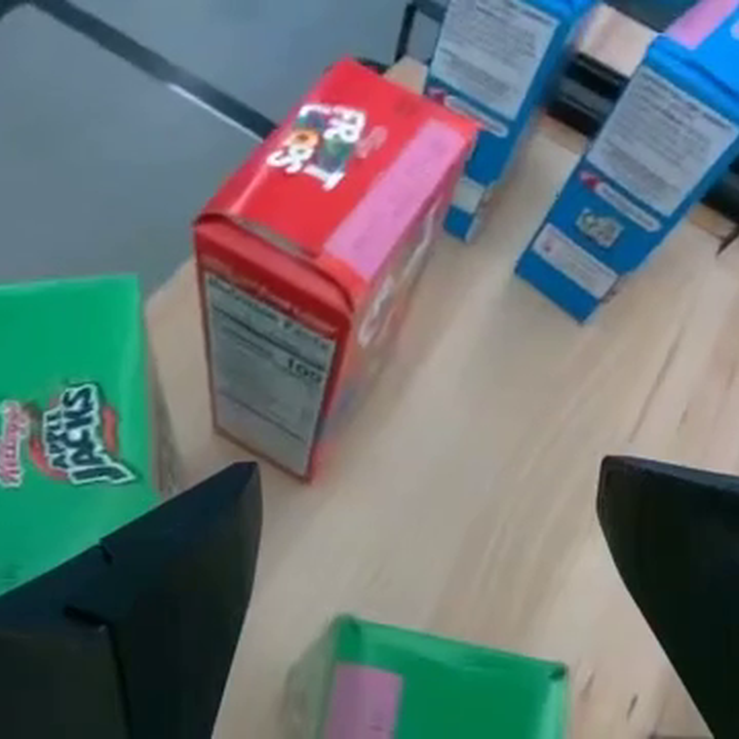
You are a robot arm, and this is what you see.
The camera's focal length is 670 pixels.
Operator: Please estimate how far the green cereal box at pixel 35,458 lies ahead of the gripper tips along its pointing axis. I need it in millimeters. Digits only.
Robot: 6
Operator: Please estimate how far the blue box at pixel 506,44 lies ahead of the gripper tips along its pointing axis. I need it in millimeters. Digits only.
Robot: 151
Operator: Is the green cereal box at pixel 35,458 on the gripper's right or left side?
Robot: left
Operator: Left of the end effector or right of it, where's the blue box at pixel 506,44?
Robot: right
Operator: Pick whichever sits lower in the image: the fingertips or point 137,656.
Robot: point 137,656
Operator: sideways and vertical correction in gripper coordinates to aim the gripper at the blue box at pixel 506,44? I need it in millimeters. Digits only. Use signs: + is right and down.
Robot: 36, -84
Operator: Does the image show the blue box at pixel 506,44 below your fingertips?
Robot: no
